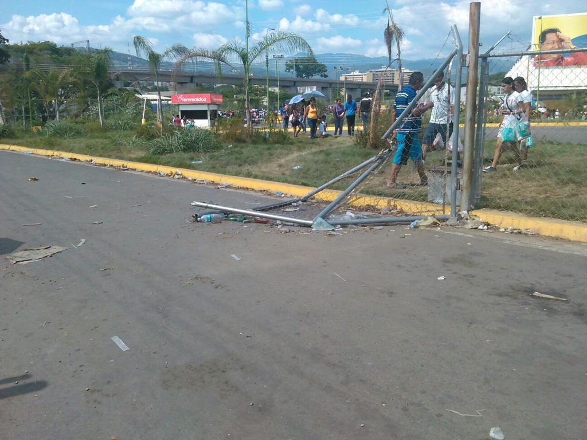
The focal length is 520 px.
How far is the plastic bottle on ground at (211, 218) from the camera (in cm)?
738.3
